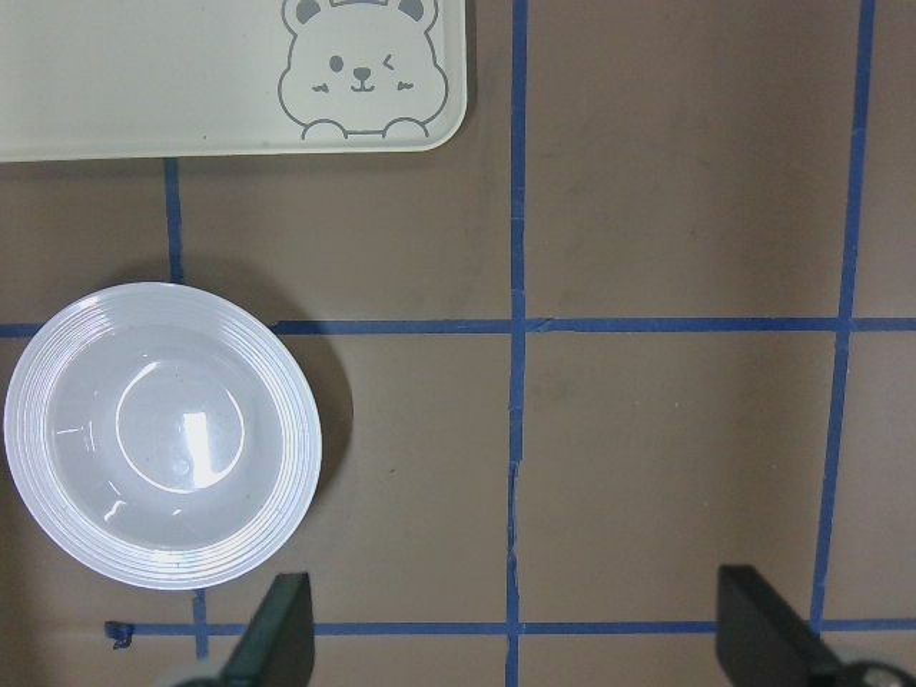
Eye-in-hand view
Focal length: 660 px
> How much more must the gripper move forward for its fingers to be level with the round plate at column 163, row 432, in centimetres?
about 32.9 centimetres
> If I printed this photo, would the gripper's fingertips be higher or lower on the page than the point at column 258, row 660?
higher
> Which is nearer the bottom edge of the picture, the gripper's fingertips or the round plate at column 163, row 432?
the gripper's fingertips
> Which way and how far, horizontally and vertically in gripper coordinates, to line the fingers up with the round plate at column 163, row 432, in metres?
0.233 metres left, 0.039 metres down
